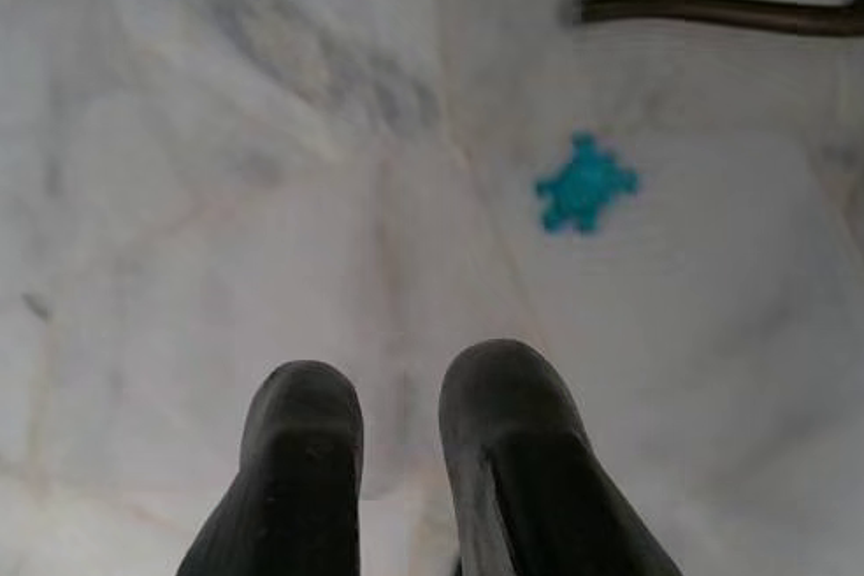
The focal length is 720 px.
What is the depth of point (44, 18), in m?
0.79
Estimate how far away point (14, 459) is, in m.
0.69
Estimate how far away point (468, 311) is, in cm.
66.6
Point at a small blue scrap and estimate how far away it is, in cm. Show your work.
Location: (587, 185)
Opposite edges: (545, 229), (614, 154)
Apparent span = sqrt((614 - 545)^2 + (229 - 154)^2) = 102 px
Actual span ≈ 9.5 cm
Depth = focal length * actual span / apparent span = 720 * 9.5 / 102 = 67.1 cm
